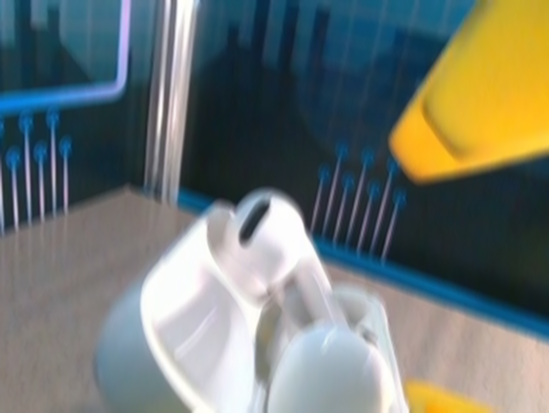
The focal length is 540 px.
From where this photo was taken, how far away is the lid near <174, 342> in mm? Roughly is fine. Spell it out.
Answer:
sixty millimetres
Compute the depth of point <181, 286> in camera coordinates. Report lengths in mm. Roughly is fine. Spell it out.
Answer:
seventy millimetres
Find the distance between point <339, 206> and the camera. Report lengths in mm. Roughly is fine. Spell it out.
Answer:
seven hundred forty-nine millimetres
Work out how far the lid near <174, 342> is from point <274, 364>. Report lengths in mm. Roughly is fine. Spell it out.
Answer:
twenty millimetres
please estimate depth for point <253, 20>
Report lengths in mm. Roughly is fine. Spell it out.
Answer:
seven hundred thirty-three millimetres
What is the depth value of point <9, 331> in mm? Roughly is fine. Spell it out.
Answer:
four hundred eighty-six millimetres
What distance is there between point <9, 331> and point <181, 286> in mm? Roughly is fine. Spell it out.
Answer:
four hundred eighty-one millimetres
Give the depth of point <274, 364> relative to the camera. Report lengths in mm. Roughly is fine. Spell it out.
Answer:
seventy-five millimetres
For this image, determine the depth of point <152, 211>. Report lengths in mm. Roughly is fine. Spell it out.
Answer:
seven hundred sixty-two millimetres
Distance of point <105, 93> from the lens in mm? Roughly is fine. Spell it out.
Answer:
seven hundred twenty-two millimetres
